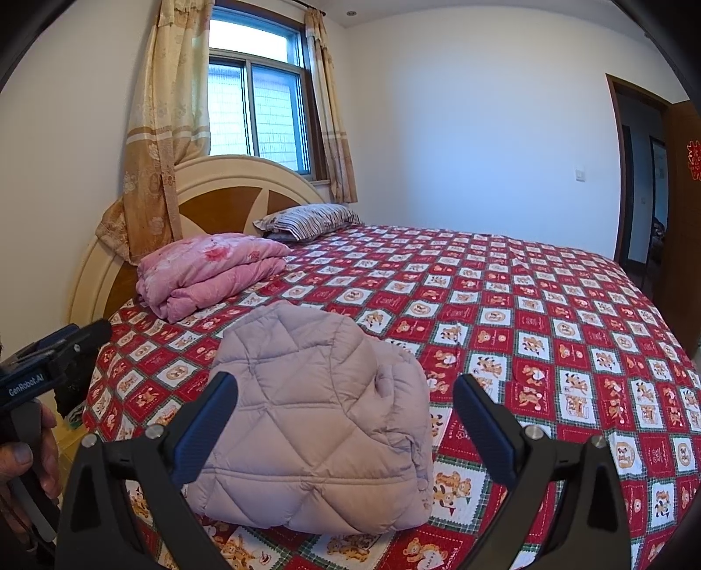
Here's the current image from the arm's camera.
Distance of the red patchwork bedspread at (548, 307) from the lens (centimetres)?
54.0

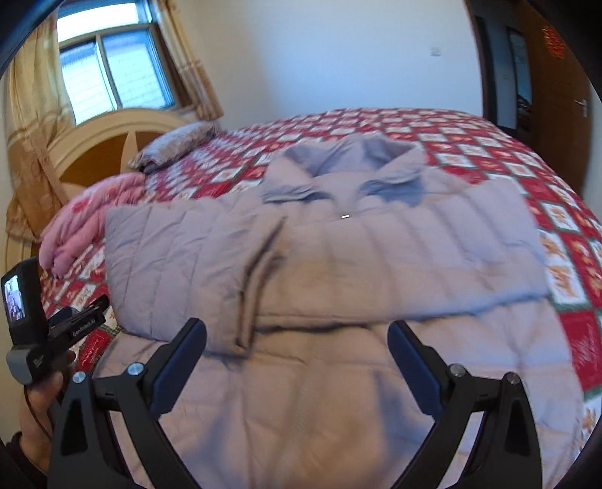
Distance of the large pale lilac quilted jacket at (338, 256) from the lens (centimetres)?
20.1

